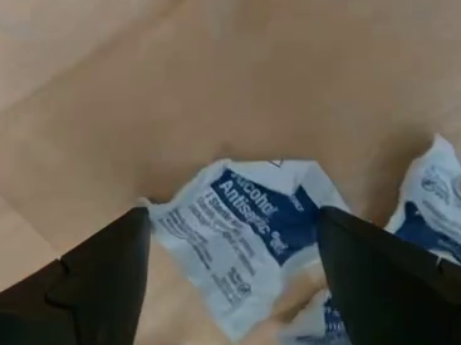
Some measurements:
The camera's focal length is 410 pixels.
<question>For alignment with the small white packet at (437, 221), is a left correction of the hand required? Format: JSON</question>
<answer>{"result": false}</answer>
